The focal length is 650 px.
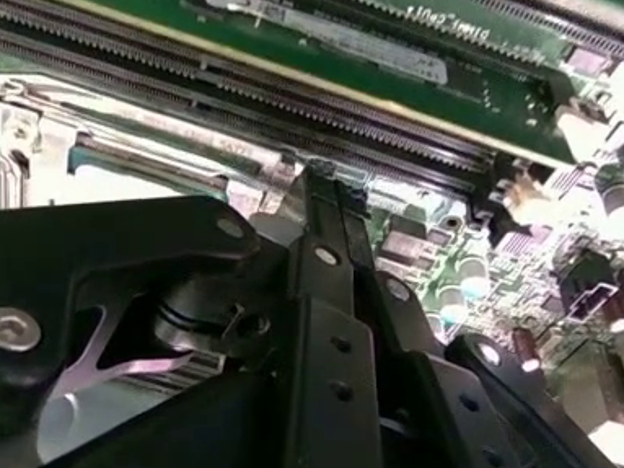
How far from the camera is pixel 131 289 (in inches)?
3.80

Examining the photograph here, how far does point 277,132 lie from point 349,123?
18 millimetres

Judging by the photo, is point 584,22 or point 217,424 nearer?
point 217,424

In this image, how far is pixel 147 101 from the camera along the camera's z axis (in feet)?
0.504

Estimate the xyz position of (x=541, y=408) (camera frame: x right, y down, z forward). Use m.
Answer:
(0.039, 0.029, 0.110)

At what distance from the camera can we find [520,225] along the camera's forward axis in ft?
0.500

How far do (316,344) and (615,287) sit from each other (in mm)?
111

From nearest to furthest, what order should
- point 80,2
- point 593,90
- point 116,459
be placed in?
1. point 116,459
2. point 80,2
3. point 593,90

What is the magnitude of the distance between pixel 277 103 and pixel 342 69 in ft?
0.131

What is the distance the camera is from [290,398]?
7.6 cm

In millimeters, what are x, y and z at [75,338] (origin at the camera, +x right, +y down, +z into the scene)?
(-34, 15, 91)

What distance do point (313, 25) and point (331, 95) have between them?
0.023m

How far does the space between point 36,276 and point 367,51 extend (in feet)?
0.244

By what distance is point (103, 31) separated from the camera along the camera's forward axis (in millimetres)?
142

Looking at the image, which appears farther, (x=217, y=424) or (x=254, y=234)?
(x=254, y=234)

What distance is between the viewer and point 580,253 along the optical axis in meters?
0.178

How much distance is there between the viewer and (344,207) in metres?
0.152

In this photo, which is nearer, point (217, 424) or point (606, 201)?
point (217, 424)

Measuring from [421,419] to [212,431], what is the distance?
0.102 ft

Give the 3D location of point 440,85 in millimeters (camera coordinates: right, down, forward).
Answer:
(24, -28, 124)

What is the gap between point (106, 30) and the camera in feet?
0.463

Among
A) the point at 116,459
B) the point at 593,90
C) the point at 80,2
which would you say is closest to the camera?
the point at 116,459

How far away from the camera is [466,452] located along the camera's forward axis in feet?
0.266
